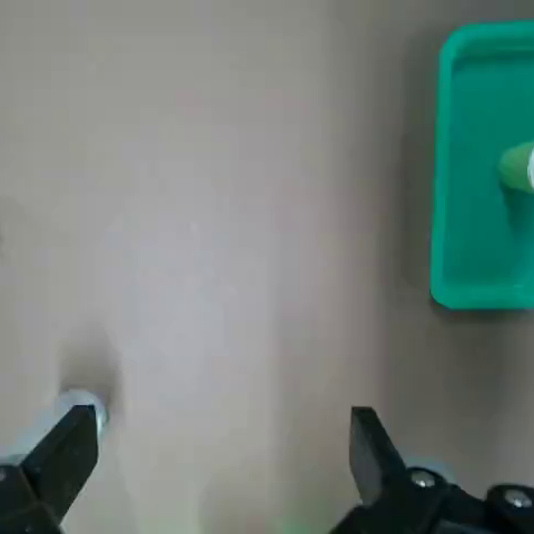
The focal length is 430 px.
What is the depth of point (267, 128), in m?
0.545
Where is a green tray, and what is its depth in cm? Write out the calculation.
Location: (517, 80)
Endpoints: (516, 22), (516, 307)
Span in pixels = 307 − 22 = 285 px
Real span ≈ 33.6 cm
Depth = focal length × real span ÷ span in pixels = 430 × 33.6 ÷ 285 = 50.7 cm
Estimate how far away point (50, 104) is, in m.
0.555
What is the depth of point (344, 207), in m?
0.561
